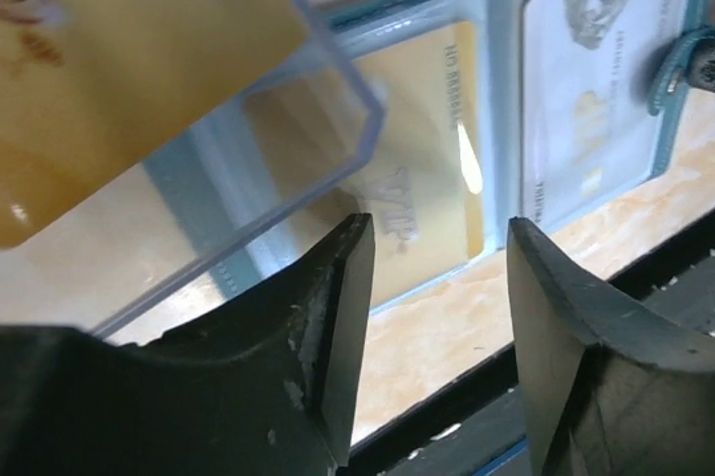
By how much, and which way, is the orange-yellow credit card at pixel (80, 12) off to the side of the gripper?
4.3 cm to the left.
